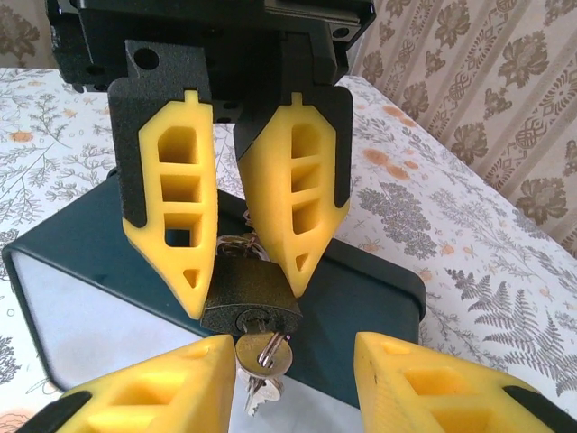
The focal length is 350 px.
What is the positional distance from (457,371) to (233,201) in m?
0.122

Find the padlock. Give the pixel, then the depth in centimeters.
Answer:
(251, 305), 10.5 centimeters

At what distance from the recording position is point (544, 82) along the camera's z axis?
463 mm

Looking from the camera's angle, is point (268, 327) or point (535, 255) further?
point (535, 255)

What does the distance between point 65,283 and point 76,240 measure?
0.057 ft

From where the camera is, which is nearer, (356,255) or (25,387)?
(356,255)

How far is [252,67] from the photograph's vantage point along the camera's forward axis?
0.118 m

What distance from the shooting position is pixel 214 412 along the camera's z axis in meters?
0.072

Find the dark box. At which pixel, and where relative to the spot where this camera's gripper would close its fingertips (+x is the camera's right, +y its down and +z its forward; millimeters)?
[361,284], offset (30, -5, 62)

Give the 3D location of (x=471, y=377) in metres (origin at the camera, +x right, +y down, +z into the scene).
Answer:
(0.034, 0.031, 0.067)

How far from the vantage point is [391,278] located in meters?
0.160

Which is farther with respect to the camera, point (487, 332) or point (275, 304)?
point (487, 332)

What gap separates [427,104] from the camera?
635 millimetres

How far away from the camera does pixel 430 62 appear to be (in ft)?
2.021

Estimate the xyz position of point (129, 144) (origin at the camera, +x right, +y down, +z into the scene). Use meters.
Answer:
(-0.041, -0.018, 0.090)

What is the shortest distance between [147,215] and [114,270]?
0.180 feet

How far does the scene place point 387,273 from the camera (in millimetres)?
162

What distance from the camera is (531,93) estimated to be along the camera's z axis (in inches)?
18.87

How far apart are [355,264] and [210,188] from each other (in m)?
0.085
